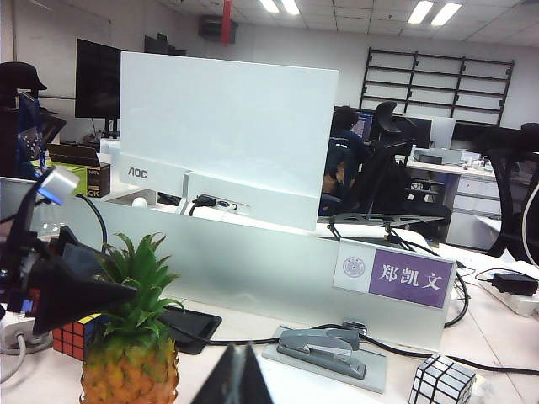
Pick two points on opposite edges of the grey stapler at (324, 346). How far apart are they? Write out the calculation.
True size ≈ 5.6 cm
Edge pixels: (319, 366), (330, 329)
Apparent size = √((330 - 319)² + (366 - 329)²) = 39 px
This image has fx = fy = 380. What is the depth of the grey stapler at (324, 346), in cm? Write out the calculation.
Distance = focal length × true size / apparent size = 380 × 5.6 / 39 = 54.6 cm
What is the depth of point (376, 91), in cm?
614.4
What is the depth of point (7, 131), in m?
2.209
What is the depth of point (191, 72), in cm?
80.5
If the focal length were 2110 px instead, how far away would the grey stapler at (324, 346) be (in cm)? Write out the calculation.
Distance = focal length × true size / apparent size = 2110 × 5.6 / 39 = 303.0 cm
